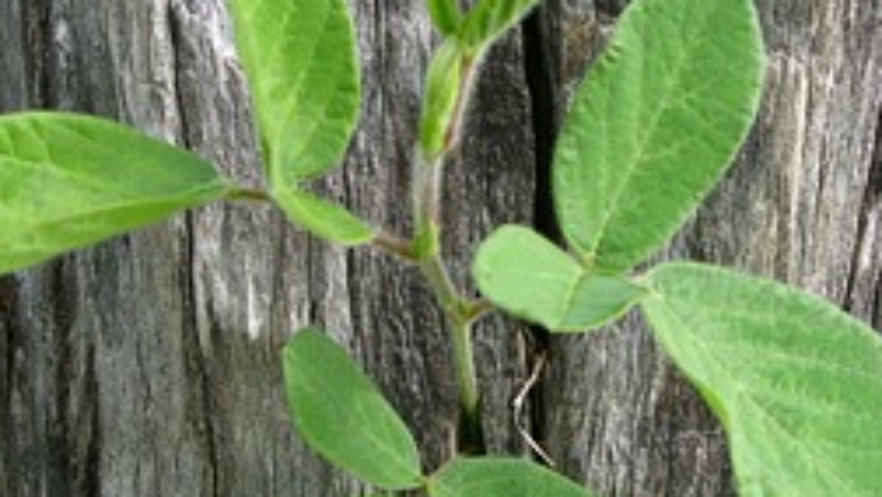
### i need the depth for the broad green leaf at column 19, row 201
approx. 46.9 centimeters

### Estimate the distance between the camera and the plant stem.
approx. 49.0 centimeters

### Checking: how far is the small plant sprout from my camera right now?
approx. 48.5 centimeters

